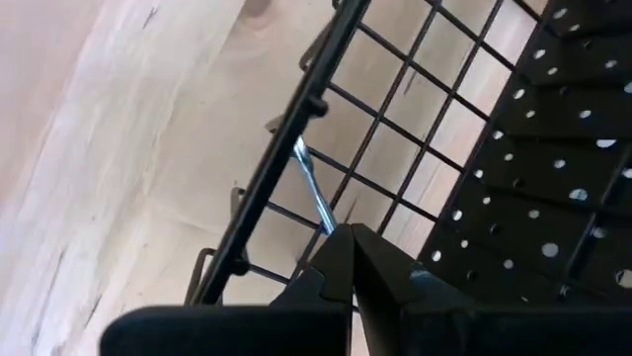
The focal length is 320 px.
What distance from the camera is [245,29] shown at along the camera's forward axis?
13.9cm

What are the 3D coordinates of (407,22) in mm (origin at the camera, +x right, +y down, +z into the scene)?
(48, -85, 171)

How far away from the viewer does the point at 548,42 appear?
0.175 metres

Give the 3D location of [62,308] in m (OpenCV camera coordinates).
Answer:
(-0.109, 0.055, 0.135)

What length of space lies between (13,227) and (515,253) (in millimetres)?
208

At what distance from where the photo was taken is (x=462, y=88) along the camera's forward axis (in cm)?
19.2

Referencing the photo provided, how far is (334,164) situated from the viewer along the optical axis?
6.53 inches

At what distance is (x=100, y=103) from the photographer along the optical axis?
0.405 feet

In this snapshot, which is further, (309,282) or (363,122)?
(363,122)

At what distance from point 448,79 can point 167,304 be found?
198mm

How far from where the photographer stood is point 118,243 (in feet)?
0.455

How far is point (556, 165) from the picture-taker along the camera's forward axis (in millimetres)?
148

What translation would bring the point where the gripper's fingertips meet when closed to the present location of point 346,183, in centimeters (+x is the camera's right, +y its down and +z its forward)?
(0.5, -1.6, 6.2)

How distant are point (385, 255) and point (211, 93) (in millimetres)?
105

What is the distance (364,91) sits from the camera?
171 millimetres

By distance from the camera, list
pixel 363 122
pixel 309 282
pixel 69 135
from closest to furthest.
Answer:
pixel 309 282 → pixel 69 135 → pixel 363 122

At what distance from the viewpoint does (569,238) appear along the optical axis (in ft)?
0.427

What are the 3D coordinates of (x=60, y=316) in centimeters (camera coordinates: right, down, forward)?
(-11.0, 5.9, 13.6)

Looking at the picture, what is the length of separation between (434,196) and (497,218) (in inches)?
1.88

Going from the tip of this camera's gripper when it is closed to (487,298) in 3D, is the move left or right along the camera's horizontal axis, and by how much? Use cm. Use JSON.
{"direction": "right", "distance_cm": 6.6}

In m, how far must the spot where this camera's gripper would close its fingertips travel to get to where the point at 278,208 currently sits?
0.059

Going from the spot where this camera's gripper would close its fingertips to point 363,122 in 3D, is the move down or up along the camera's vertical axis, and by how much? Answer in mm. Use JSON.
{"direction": "up", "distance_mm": 50}

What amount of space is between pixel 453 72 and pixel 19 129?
0.208 meters

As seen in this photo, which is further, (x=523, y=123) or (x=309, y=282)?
(x=523, y=123)

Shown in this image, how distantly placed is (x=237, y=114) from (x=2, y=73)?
8.1 cm

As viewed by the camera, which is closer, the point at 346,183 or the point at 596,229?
the point at 596,229

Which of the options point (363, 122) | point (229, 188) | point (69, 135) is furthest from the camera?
point (363, 122)
